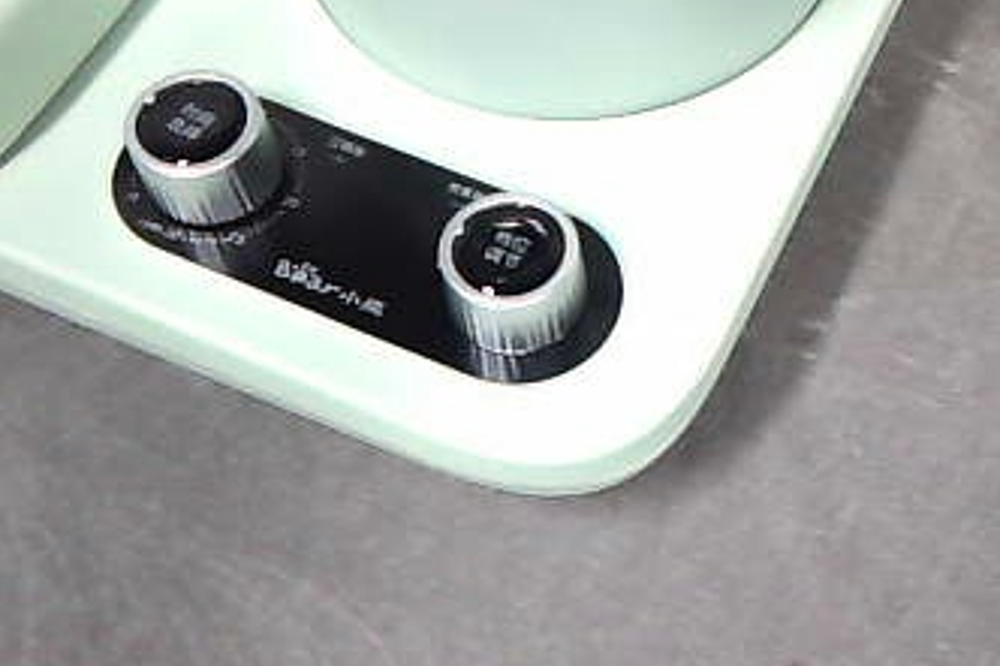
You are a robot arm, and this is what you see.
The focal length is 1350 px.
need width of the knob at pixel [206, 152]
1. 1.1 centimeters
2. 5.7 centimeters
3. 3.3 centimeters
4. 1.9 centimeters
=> 3. 3.3 centimeters
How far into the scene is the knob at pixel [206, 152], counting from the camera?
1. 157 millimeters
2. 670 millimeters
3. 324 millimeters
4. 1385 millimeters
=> 3. 324 millimeters
